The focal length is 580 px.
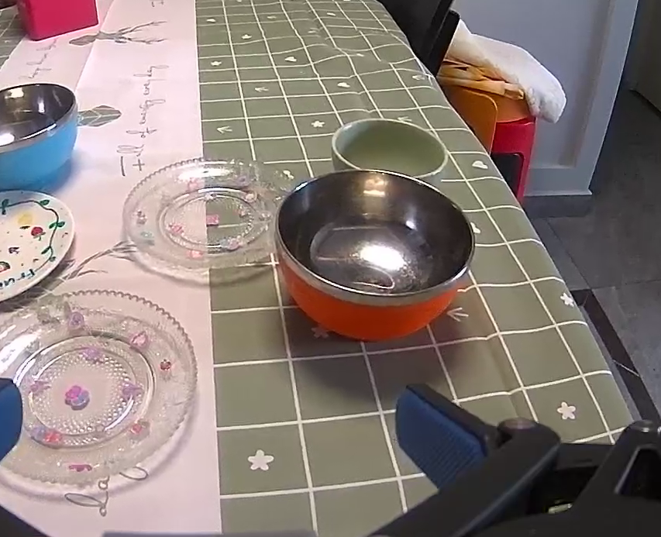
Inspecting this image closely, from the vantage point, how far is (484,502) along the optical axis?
0.071 metres

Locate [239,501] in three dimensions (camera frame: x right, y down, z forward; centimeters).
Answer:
(-4.5, 12.6, 29.3)

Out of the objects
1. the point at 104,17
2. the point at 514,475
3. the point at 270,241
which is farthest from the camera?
the point at 104,17

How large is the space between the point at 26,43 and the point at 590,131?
153.1 cm

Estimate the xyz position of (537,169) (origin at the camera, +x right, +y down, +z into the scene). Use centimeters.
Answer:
(64.4, -29.2, 169.0)

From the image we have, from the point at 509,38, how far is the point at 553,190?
0.546m

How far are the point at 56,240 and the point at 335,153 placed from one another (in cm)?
23.7

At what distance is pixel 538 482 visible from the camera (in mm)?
84

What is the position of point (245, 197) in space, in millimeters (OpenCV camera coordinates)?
(-73, -61, 496)

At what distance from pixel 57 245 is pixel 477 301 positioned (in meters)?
0.327

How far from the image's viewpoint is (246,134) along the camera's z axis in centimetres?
58.6

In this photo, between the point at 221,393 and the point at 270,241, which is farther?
the point at 270,241

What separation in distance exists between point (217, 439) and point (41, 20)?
30.84 inches

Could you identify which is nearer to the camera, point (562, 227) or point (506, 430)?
point (506, 430)

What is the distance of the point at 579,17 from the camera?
4.535 feet

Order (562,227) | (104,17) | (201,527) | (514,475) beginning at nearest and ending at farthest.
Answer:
(514,475) → (201,527) → (104,17) → (562,227)

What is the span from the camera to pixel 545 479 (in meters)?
0.087

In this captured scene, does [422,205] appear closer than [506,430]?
No

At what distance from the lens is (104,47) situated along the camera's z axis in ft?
2.487

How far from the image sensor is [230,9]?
907 mm

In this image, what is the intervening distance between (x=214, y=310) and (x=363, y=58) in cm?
47.9

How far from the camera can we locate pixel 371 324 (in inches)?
13.62

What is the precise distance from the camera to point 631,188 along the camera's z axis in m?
1.975
